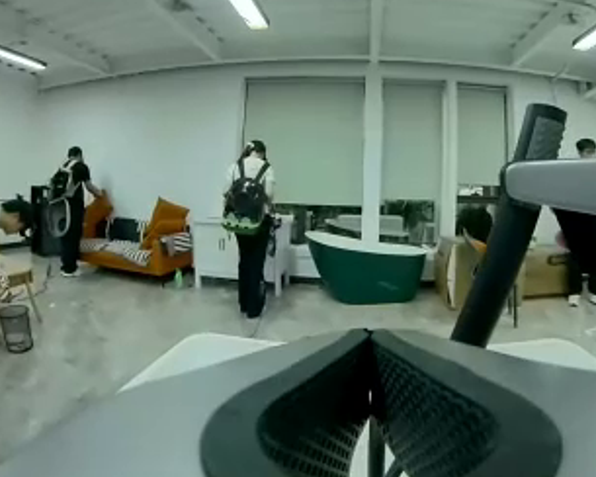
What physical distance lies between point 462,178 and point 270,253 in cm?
232.2

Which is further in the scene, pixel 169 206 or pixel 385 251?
pixel 169 206

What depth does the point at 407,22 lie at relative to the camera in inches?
88.16

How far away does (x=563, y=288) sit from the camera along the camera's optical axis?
2332mm

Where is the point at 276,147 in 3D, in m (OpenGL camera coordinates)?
(-0.283, 1.089, -3.490)

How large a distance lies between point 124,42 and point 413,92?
11.796ft

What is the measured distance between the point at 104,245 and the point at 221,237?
154.5 cm

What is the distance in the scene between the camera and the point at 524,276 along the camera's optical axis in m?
2.399

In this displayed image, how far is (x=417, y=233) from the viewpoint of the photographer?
327.9 centimetres

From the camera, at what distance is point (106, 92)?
3.769m

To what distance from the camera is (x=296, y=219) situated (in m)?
3.620

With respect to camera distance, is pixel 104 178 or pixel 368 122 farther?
pixel 104 178

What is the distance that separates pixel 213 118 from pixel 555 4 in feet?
12.667

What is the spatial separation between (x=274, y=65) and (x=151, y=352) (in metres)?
3.198

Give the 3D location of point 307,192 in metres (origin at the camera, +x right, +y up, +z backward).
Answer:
(0.108, 0.544, -3.502)

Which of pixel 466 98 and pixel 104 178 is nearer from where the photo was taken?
pixel 466 98

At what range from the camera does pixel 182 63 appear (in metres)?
3.252

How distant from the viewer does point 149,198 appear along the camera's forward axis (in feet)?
12.619

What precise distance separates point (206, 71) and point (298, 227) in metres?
2.331

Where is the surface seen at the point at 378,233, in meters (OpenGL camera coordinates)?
(0.889, 0.042, -3.224)

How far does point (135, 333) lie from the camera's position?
219.2 centimetres
